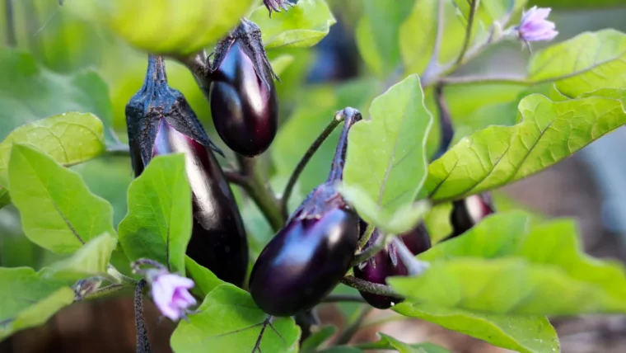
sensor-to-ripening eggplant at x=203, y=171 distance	50.9 centimeters
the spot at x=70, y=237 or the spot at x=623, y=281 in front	the spot at x=623, y=281
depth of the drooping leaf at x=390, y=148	47.3 centimeters
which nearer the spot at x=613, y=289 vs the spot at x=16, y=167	the spot at x=613, y=289
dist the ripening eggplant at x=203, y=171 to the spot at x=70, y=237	8.1 centimeters
